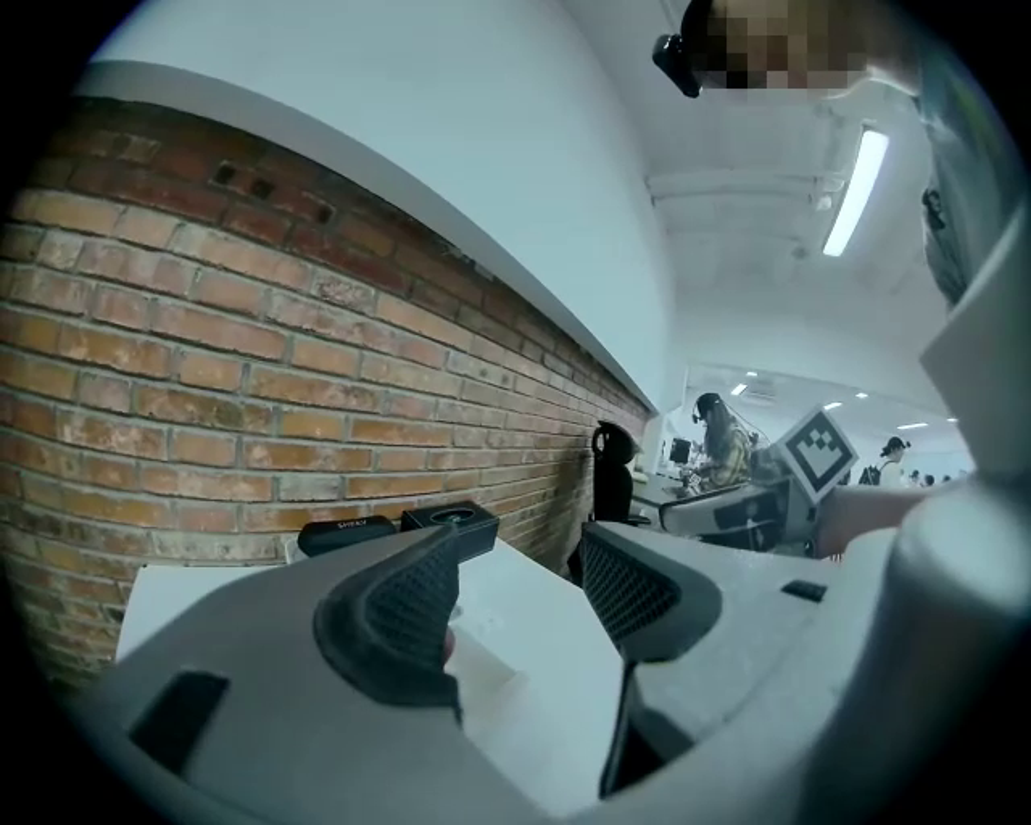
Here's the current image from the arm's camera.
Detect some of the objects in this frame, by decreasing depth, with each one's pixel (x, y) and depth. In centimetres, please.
1. black office chair: [612, 447], 100.4 cm
2. black box: [477, 529], 51.6 cm

